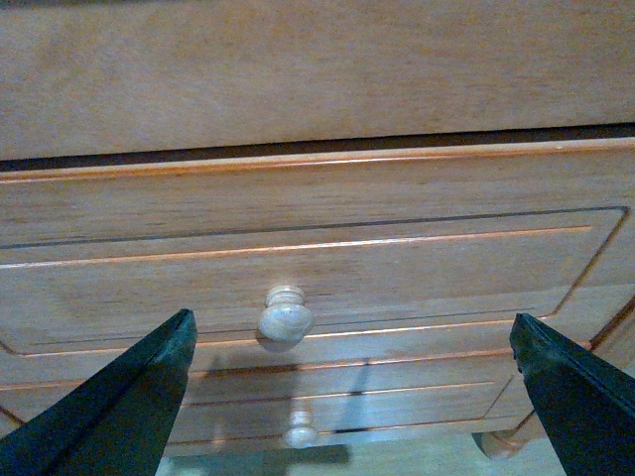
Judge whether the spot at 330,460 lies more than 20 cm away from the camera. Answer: yes
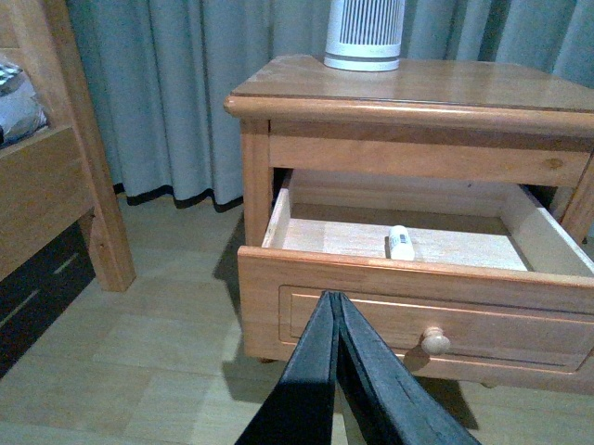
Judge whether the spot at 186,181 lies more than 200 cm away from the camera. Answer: no
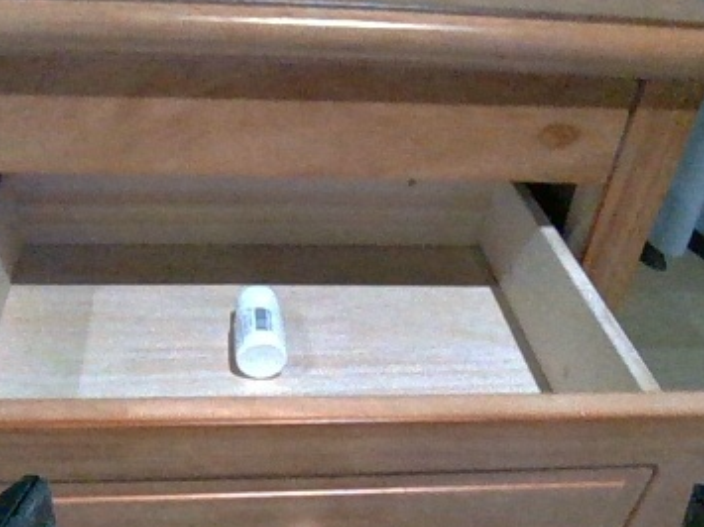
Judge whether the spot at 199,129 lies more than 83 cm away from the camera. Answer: no
